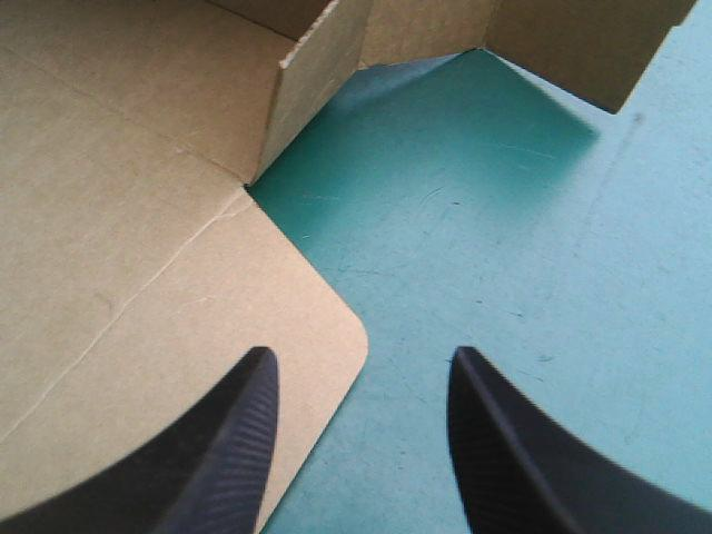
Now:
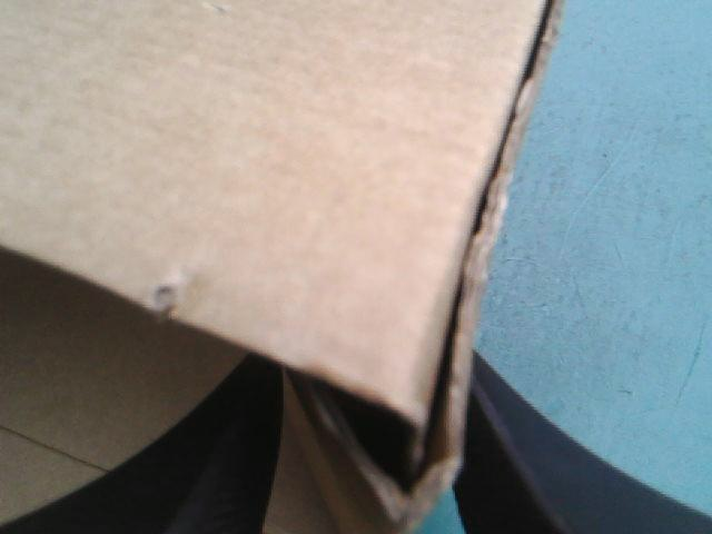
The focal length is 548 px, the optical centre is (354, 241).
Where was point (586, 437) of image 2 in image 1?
[438, 146]
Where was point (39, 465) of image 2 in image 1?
[18, 66]
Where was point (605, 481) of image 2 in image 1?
on the gripper
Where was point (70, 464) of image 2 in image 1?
[43, 71]
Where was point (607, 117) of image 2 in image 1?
out of view
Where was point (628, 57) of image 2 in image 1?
out of view
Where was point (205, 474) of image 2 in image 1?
on the gripper
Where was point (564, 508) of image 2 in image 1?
on the gripper
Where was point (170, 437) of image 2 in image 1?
on the gripper
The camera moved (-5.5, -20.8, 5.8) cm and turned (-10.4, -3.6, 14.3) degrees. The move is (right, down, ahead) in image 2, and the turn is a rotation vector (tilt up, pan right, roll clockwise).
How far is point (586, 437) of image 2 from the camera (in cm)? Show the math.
Same point in image 1: (438, 146)
Lens distortion: small
With the camera's turn undone = (438, 146) rotated by (10.4, 3.6, -14.3) degrees = (438, 14)
Shift in y = 14 - 437 = -423 px
Pixels from centre = 14 - 241 = -227 px
Depth = (focal length * move down - pixels from centre * move ahead) / shift = (548 * (-20.8) - (-227) * 5.8) / (-423) = (-11398.4 - (-1316.6)) / (-423) = -10081.8 / (-423) = 23.8 cm
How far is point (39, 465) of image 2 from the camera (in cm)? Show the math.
Same point in image 1: (18, 66)
Lens distortion: small
With the camera's turn undone = (18, 66) rotated by (10.4, 3.6, -14.3) degrees = (-1, 49)
Shift in y = 49 - 465 = -416 px
Pixels from centre = 49 - 241 = -192 px
Depth = (focal length * move down - pixels from centre * move ahead) / shift = (548 * (-20.8) - (-192) * 5.8) / (-416) = (-11398.4 - (-1113.6)) / (-416) = -10284.8 / (-416) = 24.7 cm
